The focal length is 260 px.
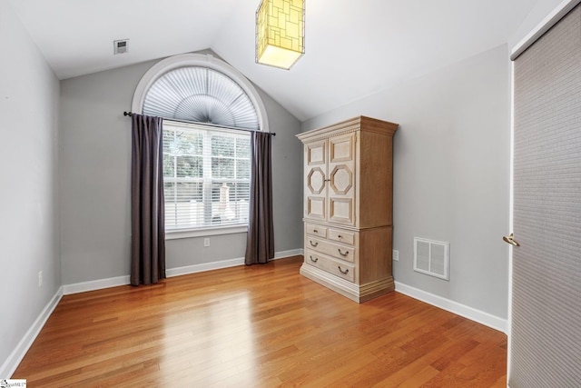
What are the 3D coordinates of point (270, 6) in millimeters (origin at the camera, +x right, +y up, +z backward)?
(-138, 1320, -1823)

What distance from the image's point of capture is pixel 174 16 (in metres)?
2.59

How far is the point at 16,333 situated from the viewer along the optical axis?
1.75 meters

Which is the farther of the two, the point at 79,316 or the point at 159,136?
the point at 159,136

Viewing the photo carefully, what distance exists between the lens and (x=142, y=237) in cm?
318

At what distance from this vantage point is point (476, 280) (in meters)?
2.28

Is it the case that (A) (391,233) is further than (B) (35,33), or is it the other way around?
(A) (391,233)

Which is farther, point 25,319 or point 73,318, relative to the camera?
point 73,318

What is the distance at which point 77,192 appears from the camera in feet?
9.63

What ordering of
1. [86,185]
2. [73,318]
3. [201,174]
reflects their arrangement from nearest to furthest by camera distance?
[73,318] → [86,185] → [201,174]

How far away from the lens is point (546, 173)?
3.54 ft

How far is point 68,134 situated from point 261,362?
313 centimetres

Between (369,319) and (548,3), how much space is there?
2613 millimetres

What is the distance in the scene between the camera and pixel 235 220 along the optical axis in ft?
13.2

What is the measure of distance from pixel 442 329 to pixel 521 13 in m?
2.45

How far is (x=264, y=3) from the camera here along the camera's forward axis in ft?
6.07

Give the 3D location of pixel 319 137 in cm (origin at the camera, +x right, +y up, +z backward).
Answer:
(35, 70, -319)

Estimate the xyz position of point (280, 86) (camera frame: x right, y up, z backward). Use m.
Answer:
(-0.14, 1.59, -3.85)

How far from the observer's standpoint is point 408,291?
2820 millimetres

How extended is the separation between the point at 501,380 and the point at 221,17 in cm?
398

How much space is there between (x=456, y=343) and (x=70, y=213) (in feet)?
12.9

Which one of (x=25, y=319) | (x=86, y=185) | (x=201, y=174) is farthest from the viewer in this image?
(x=201, y=174)

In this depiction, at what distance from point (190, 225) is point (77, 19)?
2.45 metres
